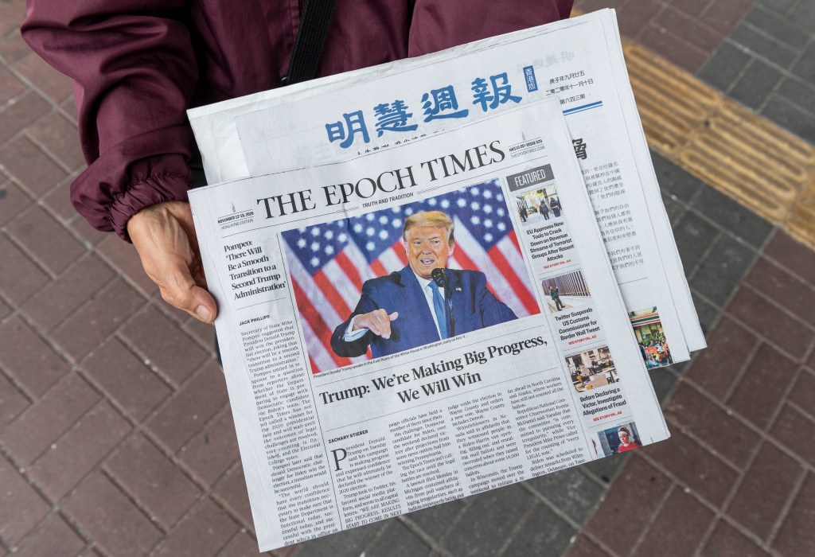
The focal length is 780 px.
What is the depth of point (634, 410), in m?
0.637
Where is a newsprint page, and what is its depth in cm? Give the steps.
Pixel: (483, 95)
Endpoints: (194, 111), (658, 197)
Apparent size = √((658 - 194)² + (197 - 111)²) = 472 px
Physical size ≈ 38.4 cm
Distance = focal length × physical size / apparent size = 780 × 38.4 / 472 = 63.5 cm
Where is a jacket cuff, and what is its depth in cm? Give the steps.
Pixel: (130, 190)
Endpoints: (76, 208), (190, 171)
Apparent size = √((190 - 76)² + (208 - 171)²) = 120 px
Physical size ≈ 9.6 cm
Distance = focal length × physical size / apparent size = 780 × 9.6 / 120 = 62.4 cm
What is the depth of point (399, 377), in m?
0.628
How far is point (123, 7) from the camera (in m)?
0.582
